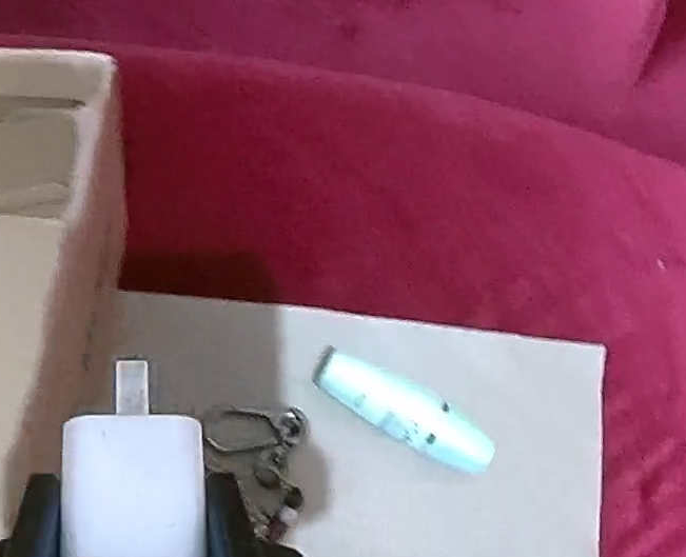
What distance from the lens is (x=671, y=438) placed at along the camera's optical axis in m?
0.339

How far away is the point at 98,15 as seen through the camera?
1.194 ft

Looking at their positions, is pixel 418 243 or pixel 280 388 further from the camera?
pixel 418 243

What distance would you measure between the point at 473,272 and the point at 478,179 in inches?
2.57

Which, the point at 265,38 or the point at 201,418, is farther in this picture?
the point at 265,38

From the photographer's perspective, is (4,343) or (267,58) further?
(267,58)

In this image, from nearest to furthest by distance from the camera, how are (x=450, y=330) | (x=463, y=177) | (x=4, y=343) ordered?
(x=4, y=343)
(x=450, y=330)
(x=463, y=177)

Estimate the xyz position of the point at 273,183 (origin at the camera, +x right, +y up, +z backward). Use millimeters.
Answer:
(-36, 50, -341)

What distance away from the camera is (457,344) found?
0.319 metres

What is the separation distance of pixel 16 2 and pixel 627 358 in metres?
0.428

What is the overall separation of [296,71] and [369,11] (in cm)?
6.1

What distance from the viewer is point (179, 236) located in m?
0.312

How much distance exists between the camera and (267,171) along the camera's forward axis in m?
0.345

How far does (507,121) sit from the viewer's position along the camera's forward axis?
41.8 cm

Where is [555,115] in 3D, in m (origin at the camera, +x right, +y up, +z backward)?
(0.159, 0.114, -0.439)

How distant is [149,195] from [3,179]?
0.078 meters

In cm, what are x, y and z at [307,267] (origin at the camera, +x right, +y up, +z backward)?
(-1.8, 0.5, -32.2)

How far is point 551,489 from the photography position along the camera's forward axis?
303 mm

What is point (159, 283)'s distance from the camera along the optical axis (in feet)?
0.974

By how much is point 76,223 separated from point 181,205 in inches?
5.81

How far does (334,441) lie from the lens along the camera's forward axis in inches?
11.20

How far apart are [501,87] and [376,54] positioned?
0.090m

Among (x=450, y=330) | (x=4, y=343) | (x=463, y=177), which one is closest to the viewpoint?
(x=4, y=343)
